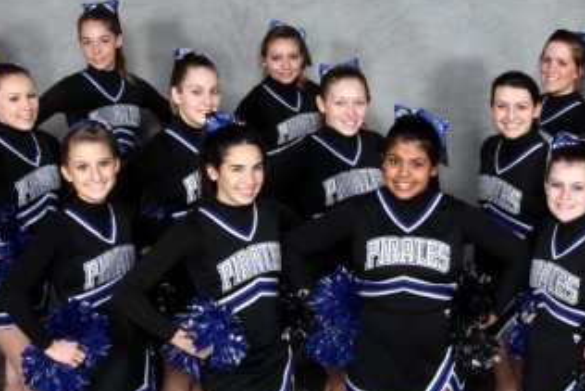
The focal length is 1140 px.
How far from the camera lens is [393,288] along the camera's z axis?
11.2ft

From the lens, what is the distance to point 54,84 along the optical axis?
17.2ft

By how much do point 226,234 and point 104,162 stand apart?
1.50ft

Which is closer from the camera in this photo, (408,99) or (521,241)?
(521,241)

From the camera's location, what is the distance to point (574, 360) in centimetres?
333

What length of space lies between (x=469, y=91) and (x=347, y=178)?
1.38m

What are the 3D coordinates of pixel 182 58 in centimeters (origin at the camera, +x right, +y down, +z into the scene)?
(-41, -51, 440)

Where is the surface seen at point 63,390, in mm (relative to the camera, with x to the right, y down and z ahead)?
(-678, 580, 3453)

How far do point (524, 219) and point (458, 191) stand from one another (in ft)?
4.87

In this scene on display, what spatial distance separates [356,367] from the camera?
3463 millimetres

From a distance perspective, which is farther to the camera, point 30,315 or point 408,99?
point 408,99

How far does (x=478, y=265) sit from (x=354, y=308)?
701 millimetres

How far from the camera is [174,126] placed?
14.2 ft

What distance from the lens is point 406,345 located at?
3.40m

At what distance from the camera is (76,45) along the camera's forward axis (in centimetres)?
548

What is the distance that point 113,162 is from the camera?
3608mm

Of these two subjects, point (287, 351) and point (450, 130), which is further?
point (450, 130)

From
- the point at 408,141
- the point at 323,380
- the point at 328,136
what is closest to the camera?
the point at 408,141

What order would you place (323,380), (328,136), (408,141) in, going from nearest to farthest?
1. (408,141)
2. (328,136)
3. (323,380)

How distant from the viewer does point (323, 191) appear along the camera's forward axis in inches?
166

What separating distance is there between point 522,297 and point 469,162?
2021mm

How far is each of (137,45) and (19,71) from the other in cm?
134

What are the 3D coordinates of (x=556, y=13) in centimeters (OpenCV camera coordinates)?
(120, -83, 519)
